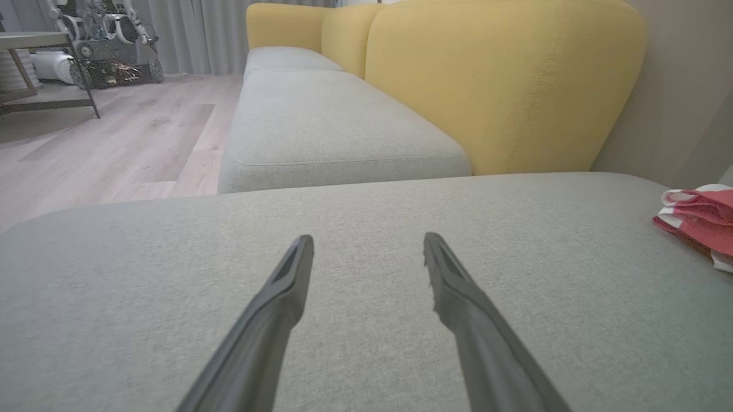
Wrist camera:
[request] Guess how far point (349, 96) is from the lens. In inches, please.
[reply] 34.4 inches
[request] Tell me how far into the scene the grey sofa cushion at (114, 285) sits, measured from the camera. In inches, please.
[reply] 8.7 inches
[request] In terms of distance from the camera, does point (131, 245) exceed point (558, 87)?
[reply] Nope
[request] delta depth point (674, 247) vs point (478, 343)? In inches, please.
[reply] 9.8 inches
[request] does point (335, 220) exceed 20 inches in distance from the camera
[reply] Nope
